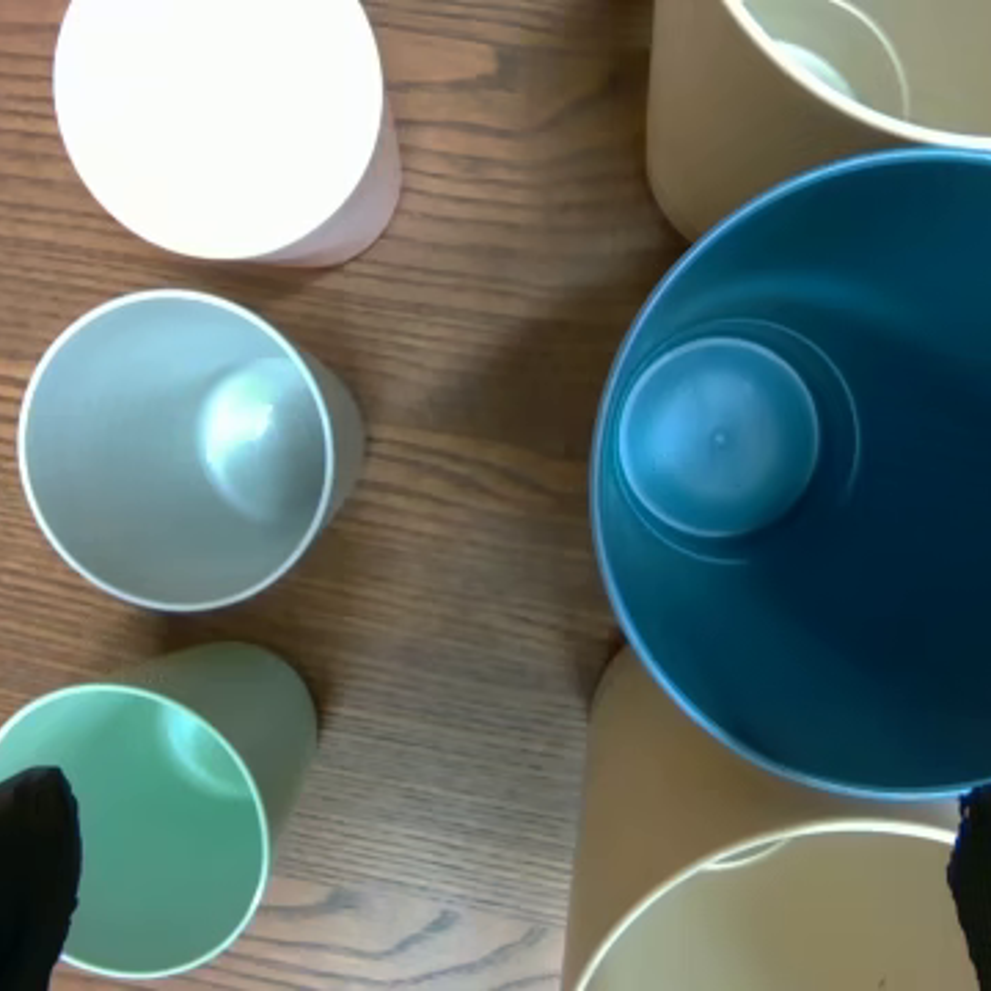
With x increasing rightward, is the step dx from the image centre to the big blue cup @ [926, 430] positive? yes
If a curtain were drawn across the photo starting from the right edge, would the big blue cup @ [926, 430] be hidden before the centre is? yes
